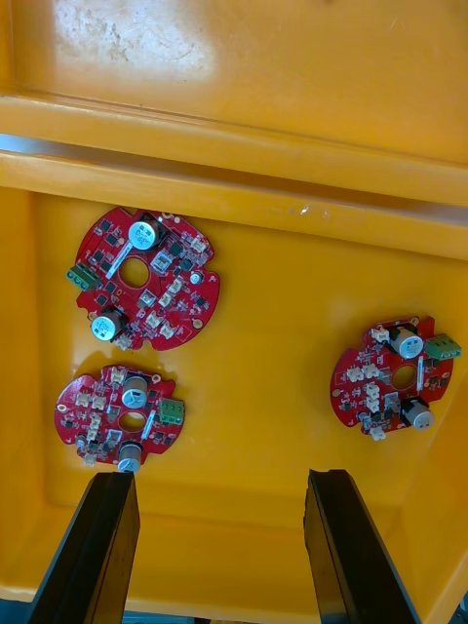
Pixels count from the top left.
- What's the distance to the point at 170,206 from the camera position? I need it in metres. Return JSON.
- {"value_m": 0.165}
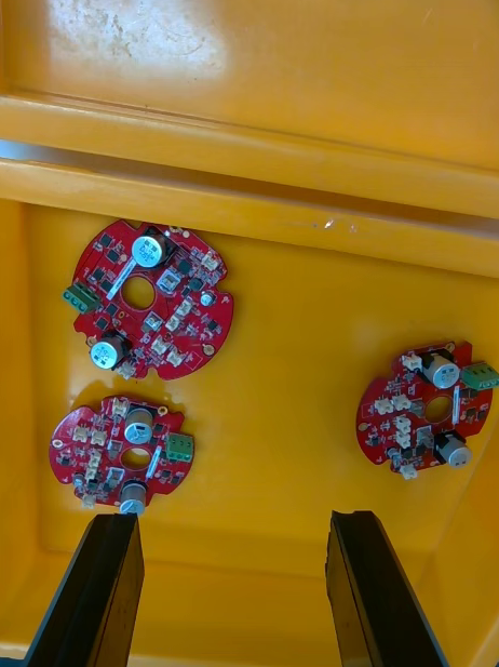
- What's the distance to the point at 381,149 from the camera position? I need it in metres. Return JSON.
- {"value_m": 0.213}
